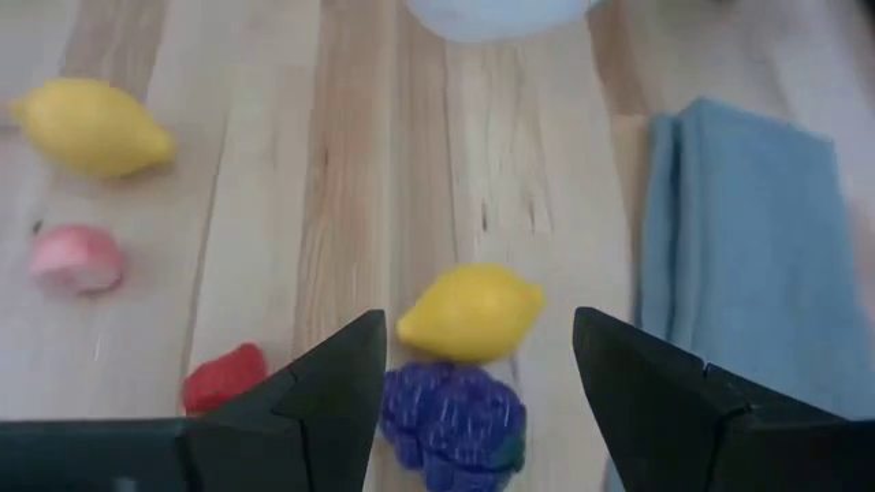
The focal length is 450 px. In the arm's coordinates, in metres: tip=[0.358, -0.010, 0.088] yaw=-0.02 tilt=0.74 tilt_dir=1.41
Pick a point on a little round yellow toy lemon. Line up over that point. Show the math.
Little round yellow toy lemon: at (469, 320)
Going straight down, the gripper lands at: (443, 362)
Gap right in the image: about 0.010 m
Gap up in the image: about 0.015 m
Image right, in the arm's axes = (cos(yaw), sin(yaw)) = (cos(-0.02), sin(-0.02)) = (1.000, -0.020)
Image up, in the arm's axes = (-sin(yaw), cos(yaw)) = (0.020, 1.000)
Move = gap right * image right + gap up * image up = 0.010 * (1.000, -0.020) + 0.015 * (0.020, 1.000) = (0.010, 0.015) m
New position = tip + move = (0.358, -0.010) + (0.010, 0.015) = (0.368, 0.005) m
Distance to move = sqrt(0.010^2 + 0.015^2) = 0.018 m
Lined up already (within 0.02 m)? 0.018 < 0.02, so yes
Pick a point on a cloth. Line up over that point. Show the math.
Cloth: at (748, 295)
Going straight down, the gripper lands at: (443, 362)
Gap right in the image: about 0.151 m
Gap up in the image: about 0.034 m
Image right, in the arm's axes = (cos(yaw), sin(yaw)) = (cos(-0.02), sin(-0.02)) = (1.000, -0.020)
Image up, in the arm's axes = (-sin(yaw), cos(yaw)) = (0.020, 1.000)
Move = gap right * image right + gap up * image up = 0.151 * (1.000, -0.020) + 0.034 * (0.020, 1.000) = (0.152, 0.031) m
New position = tip + move = (0.358, -0.010) + (0.152, 0.031) = (0.510, 0.021) m
Distance to move = sqrt(0.152^2 + 0.031^2) = 0.155 m
Lined up already (within 0.02 m)? 0.155 >= 0.02, so no
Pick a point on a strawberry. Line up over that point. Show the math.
Strawberry: at (226, 376)
Going straight down, the gripper lands at: (443, 362)
Gap right in the image: about -0.084 m
Gap up in the image: about -0.007 m
Image right, in the arm's axes = (cos(yaw), sin(yaw)) = (cos(-0.02), sin(-0.02)) = (1.000, -0.020)
Image up, in the arm's axes = (-sin(yaw), cos(yaw)) = (0.020, 1.000)
Move = gap right * image right + gap up * image up = -0.084 * (1.000, -0.020) + (-0.007) * (0.020, 1.000) = (-0.084, -0.005) m
New position = tip + move = (0.358, -0.010) + (-0.084, -0.005) = (0.274, -0.015) m
Distance to move = sqrt((-0.084)^2 + (-0.005)^2) = 0.084 m
Lined up already (within 0.02 m)? 0.084 >= 0.02, so no
